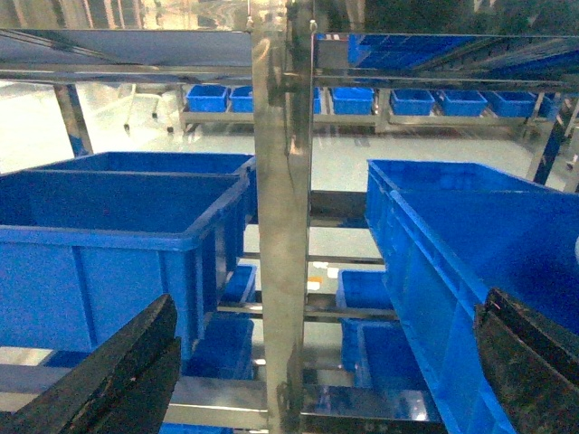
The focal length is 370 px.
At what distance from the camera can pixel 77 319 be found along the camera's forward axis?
0.442 meters

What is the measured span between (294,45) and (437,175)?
0.934 m

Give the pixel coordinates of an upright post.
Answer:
[281, 181]

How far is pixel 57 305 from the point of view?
0.437 metres

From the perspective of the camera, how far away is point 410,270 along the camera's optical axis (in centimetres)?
51.9

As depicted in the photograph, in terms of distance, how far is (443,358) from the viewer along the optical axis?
38.1 centimetres

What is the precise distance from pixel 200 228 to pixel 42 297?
0.689ft

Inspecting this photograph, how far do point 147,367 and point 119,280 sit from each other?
37.8 cm

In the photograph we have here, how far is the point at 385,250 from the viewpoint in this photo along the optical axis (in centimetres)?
69.0

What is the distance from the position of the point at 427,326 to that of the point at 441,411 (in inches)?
3.95

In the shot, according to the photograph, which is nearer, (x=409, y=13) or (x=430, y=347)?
(x=409, y=13)

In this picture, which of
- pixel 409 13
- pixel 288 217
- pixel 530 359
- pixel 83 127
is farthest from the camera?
pixel 83 127

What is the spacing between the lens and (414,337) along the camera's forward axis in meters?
0.483

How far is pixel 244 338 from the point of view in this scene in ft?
2.988

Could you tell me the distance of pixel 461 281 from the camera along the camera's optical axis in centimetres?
34.0

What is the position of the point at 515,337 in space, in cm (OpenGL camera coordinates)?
(5.1, -2.7, -8.6)

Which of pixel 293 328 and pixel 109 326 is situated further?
pixel 109 326

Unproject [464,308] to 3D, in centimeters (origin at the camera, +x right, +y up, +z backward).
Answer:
(15.2, -7.6, -33.3)
